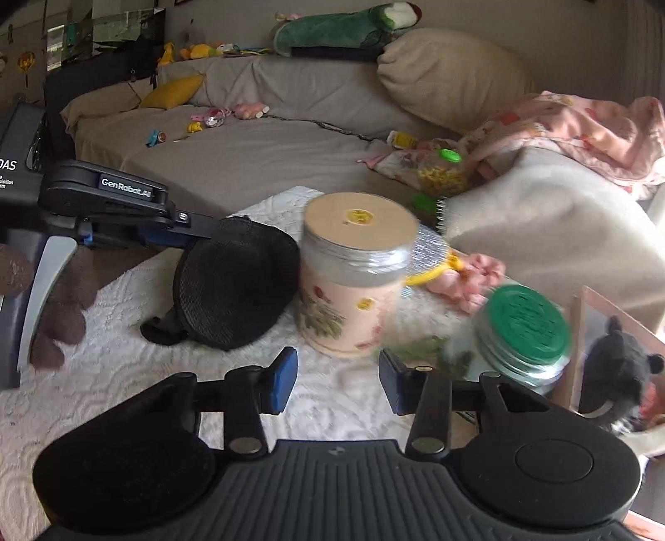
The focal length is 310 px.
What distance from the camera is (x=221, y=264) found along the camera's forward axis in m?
0.219

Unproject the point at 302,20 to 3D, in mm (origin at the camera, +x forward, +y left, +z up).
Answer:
(790, 117, 909)

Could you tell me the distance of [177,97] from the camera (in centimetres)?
124.1

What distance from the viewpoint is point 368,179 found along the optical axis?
2.132ft

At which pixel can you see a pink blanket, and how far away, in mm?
(582,129), 333 mm

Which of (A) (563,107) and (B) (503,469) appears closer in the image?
(B) (503,469)

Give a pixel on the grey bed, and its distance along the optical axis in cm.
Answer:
(249, 145), 77.2 cm

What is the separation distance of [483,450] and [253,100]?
1.422 meters

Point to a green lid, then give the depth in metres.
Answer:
(525,333), 0.153 metres

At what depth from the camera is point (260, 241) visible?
24.1 centimetres

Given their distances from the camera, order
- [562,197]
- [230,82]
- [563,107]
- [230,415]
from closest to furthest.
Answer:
[230,415], [562,197], [563,107], [230,82]

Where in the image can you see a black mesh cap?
(236,286)

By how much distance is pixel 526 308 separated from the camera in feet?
0.548

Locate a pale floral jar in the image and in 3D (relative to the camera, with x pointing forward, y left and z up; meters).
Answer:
(353, 286), at (0.180, -0.010, -0.003)

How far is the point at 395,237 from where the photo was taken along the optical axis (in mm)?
177

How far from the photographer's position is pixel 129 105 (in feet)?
4.620

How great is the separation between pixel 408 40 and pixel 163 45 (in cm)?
190.6

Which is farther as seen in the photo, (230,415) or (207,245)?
(207,245)

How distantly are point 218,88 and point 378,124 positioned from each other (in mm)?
888

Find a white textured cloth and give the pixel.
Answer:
[124,395]

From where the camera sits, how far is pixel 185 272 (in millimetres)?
200

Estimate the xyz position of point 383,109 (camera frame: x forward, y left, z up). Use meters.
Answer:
(0.861, -0.149, 0.543)

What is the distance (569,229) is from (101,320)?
1.515 feet
